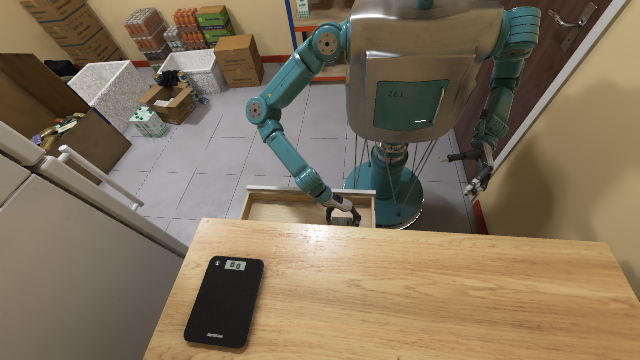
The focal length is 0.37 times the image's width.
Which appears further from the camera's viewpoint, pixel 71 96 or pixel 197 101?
pixel 197 101

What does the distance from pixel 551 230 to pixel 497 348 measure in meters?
0.653

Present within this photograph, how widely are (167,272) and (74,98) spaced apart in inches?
69.84

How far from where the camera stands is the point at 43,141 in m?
1.780

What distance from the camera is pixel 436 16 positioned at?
1.939 feet

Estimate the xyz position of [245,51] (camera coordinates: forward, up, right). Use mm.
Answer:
(2324, 1191, -691)

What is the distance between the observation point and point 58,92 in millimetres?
1886

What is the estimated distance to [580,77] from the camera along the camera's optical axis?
864 millimetres

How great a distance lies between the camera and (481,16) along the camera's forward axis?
0.591 metres

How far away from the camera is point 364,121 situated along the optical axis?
88.3cm

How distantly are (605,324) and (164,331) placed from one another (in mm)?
1080

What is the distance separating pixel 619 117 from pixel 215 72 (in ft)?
8.983

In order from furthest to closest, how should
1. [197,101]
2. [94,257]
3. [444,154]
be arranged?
1. [197,101]
2. [444,154]
3. [94,257]

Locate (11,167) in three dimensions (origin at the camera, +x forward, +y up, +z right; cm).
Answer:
(59.2, 3.0, -72.8)

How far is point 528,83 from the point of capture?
1.134 meters

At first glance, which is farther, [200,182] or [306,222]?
[200,182]

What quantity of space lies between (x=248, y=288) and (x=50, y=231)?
1.803 feet

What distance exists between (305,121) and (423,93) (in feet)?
5.186

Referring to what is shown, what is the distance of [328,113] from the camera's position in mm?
2267

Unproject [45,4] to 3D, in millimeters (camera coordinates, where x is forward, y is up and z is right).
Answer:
(2211, 1548, -2421)

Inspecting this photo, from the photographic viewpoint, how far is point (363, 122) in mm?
888

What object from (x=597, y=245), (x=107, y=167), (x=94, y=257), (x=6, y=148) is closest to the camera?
(x=6, y=148)
